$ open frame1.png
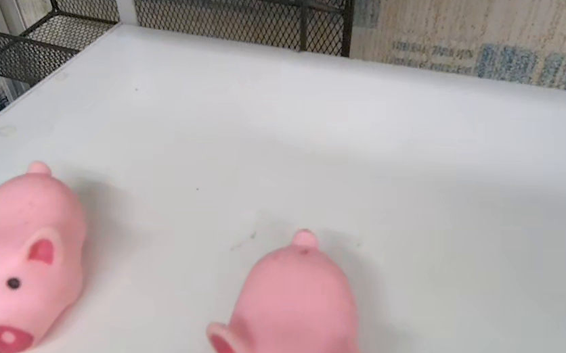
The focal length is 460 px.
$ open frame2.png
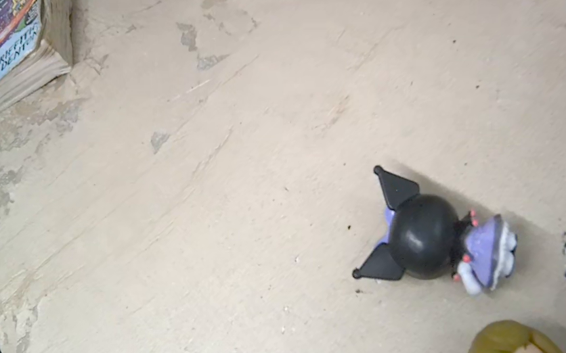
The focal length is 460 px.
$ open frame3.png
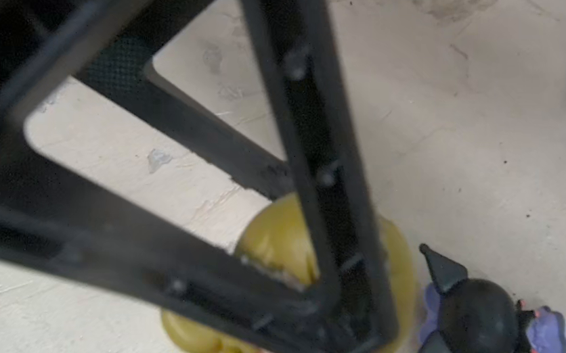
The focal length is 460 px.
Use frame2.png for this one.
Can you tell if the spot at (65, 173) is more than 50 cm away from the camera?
no

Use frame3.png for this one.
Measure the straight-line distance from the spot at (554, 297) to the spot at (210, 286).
22.4 cm or so.

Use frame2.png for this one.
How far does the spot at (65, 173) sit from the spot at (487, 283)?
approx 31.1 cm

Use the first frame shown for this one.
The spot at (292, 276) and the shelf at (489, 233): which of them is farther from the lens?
The shelf at (489, 233) lies farther out.

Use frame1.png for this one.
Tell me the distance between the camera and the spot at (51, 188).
12.8 cm, roughly.

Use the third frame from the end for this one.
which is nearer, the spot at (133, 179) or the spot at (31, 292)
Going with the spot at (31, 292).

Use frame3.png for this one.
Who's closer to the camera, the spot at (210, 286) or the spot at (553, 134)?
The spot at (210, 286), by the look of it.

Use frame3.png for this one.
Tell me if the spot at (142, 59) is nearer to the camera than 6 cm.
no

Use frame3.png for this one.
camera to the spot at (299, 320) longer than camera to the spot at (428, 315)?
no

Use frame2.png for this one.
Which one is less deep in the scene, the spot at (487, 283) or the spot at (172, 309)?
The closer one is the spot at (487, 283).

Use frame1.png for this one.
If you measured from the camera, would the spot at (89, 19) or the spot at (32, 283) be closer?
It's the spot at (32, 283).

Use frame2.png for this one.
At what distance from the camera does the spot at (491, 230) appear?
Around 20.5 cm.

